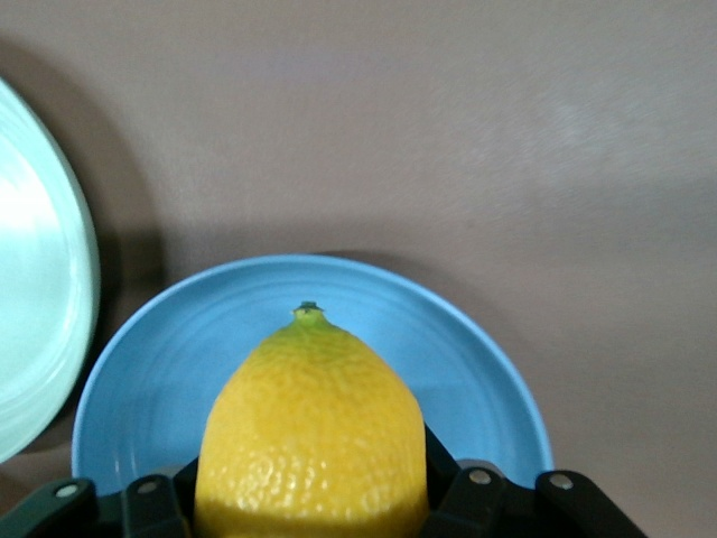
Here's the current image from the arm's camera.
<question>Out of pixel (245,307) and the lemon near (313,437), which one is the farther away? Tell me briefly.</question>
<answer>I think pixel (245,307).</answer>
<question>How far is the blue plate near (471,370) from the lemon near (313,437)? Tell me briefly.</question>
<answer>My estimate is 9.7 cm.</answer>
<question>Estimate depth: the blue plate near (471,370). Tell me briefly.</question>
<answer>I'd say 17.2 cm.</answer>
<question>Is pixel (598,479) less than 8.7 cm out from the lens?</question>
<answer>No</answer>
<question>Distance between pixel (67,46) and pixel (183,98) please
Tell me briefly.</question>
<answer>Around 5.3 cm, point to point.</answer>
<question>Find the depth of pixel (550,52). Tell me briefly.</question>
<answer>Estimated at 16.6 cm.</answer>
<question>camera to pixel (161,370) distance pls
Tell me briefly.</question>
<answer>18.4 cm or so.</answer>
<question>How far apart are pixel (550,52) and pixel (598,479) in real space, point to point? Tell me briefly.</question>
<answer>~18.4 cm</answer>
